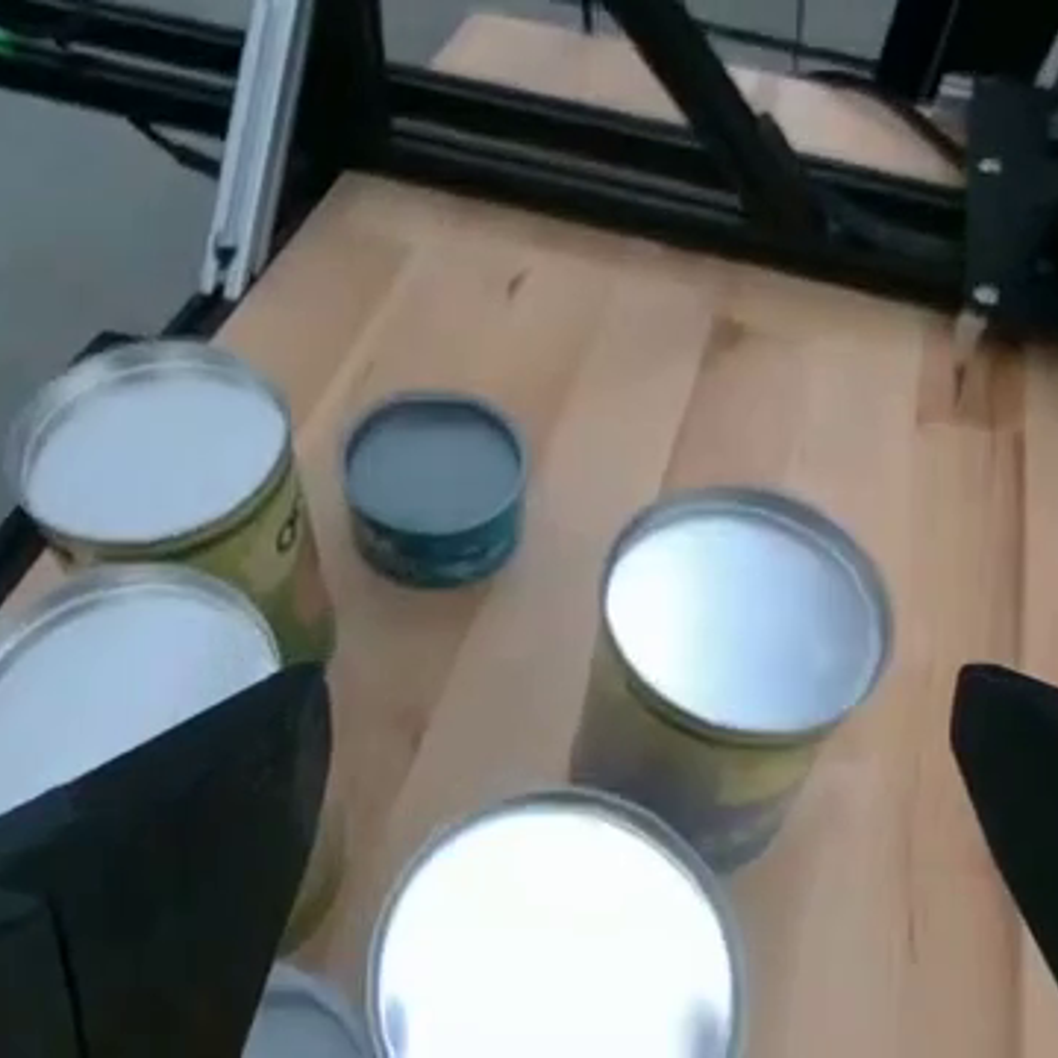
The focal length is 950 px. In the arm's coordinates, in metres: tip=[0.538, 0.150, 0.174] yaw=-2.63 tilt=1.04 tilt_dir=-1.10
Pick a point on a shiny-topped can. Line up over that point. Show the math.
Shiny-topped can: pixel (556, 944)
Where the gripper would land: (592, 925)
Gap right in the image ≈ -0.006 m
Gap up in the image ≈ -0.003 m
Image right, in the arm's axes = (cos(yaw), sin(yaw)) = (cos(-2.63), sin(-2.63)) = (-0.872, -0.490)
Image up, in the arm's axes = (-sin(yaw), cos(yaw)) = (0.490, -0.872)
Move = gap right × image right + gap up × image up = -0.006 × (-0.872, -0.490) + (-0.003) × (0.490, -0.872) = (0.004, 0.006) m
New position = tip + move = (0.538, 0.150) + (0.004, 0.006) = (0.542, 0.156) m
Length of the move = √(0.004² + 0.006²) = 0.007 m
Already lined up (within 0.02 m)? 0.007 < 0.02, so yes
